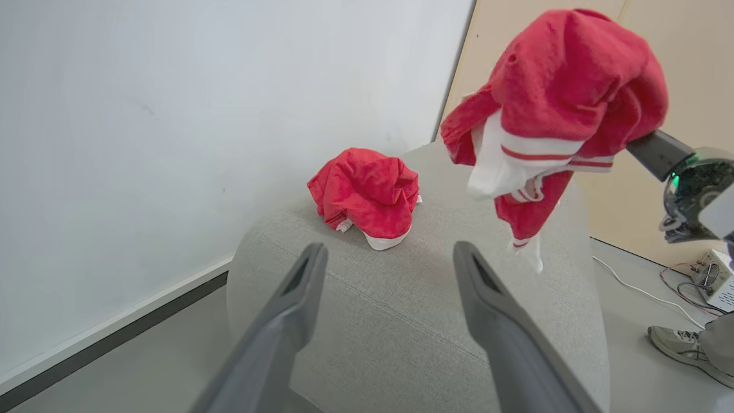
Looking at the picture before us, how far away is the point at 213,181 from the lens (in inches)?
25.81

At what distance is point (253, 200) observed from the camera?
2.539ft

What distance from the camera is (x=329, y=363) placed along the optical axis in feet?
1.343

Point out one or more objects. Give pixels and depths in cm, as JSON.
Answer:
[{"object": "small white box", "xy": [721, 279], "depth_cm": 110.3}, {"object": "seat", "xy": [421, 329], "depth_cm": 36.4}]

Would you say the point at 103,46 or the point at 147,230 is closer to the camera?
the point at 103,46

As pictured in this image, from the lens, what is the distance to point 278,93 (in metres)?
0.709

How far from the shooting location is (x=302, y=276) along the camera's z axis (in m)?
0.093

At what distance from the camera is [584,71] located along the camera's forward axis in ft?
0.532

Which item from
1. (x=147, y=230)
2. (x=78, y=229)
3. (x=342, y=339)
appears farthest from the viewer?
(x=147, y=230)

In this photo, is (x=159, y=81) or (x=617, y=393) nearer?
(x=159, y=81)

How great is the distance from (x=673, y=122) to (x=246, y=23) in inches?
63.48

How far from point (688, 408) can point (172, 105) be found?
1375 mm

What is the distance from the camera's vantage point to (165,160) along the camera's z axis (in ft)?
1.822

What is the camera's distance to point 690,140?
119.8cm

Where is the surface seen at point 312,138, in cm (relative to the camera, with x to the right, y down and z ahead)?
(-14.4, -18.1, 86.3)

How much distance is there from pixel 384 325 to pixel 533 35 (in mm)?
324

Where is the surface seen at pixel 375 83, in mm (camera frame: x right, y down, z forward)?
(30, -389, 1017)

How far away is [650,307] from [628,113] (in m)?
1.347
